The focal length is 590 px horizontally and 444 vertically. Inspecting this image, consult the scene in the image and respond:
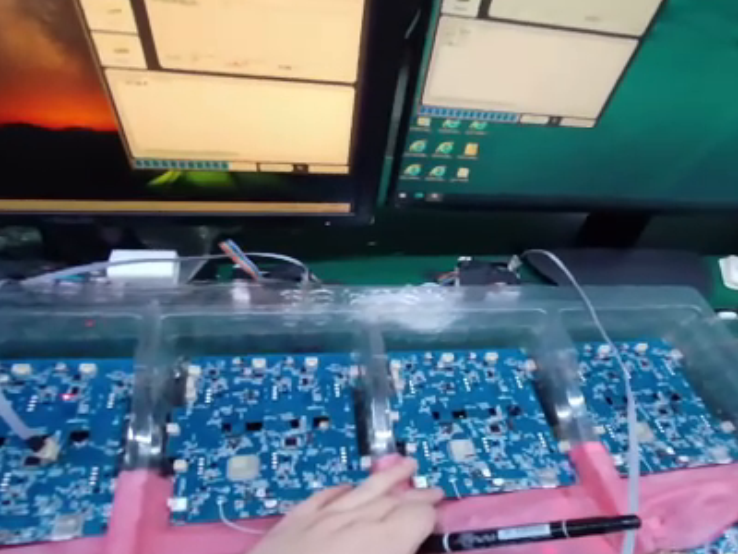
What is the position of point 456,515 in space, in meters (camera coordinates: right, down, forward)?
(0.051, 0.182, 0.319)

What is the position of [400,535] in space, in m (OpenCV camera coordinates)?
(0.015, 0.156, 0.255)

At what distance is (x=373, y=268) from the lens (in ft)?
1.97

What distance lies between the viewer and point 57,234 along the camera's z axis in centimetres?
52.1

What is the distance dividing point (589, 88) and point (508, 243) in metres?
0.24

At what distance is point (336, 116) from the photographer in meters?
0.42

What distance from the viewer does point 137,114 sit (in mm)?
410

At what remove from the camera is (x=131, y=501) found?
0.31m

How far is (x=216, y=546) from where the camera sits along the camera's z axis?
1.000 feet

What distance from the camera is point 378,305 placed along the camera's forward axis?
1.382 feet

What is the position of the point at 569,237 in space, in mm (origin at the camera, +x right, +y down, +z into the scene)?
(227, -59, 637)

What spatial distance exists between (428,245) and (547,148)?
18.9 centimetres

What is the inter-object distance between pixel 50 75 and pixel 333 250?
0.29 m

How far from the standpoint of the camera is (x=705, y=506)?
1.062 ft

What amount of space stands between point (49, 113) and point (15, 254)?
22.0 cm

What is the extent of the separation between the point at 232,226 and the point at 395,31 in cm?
29.5

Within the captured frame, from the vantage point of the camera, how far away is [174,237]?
22.52 inches
